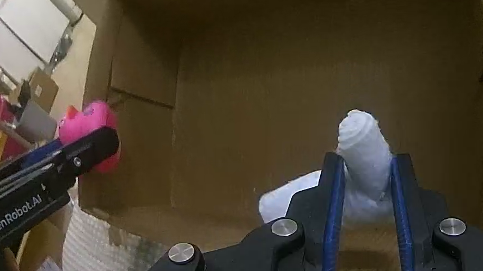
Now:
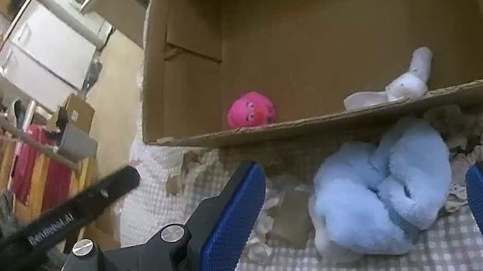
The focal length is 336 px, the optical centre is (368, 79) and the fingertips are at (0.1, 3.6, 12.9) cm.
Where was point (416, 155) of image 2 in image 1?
out of view
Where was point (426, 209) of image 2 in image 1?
out of view
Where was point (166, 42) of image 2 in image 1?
[110, 84]
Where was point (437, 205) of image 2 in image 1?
out of view
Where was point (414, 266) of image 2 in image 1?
out of view
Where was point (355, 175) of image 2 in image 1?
out of view
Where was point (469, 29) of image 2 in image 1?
[467, 136]
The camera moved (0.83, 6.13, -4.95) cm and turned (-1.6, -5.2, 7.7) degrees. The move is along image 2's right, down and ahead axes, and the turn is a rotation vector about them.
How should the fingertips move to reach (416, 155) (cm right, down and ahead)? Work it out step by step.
Same point in image 1: out of view, so can't triangulate
Estimated depth ~ 17.6 cm
Right of the camera = (x - centre x) * depth / focal length = (416 - 368) * 17.6 / 336 = 2.5 cm
Down from the camera = (y - centre y) * depth / focal length = (155 - 79) * 17.6 / 336 = 4.0 cm
From the fingertips = (right, down, depth) - fingertips = (2.5, 4.0, 17.6) - (0.1, 3.6, 12.9) = (2.4, 0.4, 4.7) cm
Between the fingers? no
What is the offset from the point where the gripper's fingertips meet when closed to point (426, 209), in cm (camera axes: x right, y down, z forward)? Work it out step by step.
Same point in image 1: out of view, so can't triangulate
Estimated depth ~ 15.9 cm
Right of the camera ~ 2.9 cm
Down from the camera ~ 6.6 cm
From the fingertips = (right, down, depth) - fingertips = (2.9, 6.6, 15.9) - (0.1, 3.6, 12.9) = (2.8, 3.0, 3.0) cm
Between the fingers? no
